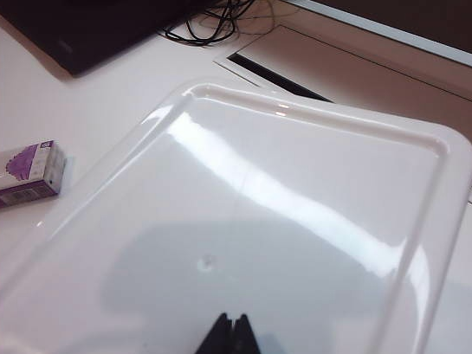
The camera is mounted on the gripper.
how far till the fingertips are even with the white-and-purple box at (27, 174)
24.2 centimetres
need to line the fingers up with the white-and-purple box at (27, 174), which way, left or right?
Left
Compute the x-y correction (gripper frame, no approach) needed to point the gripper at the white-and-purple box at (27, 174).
Left 21.9 centimetres, then down 10.4 centimetres
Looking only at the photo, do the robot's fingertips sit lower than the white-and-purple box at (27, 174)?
Yes
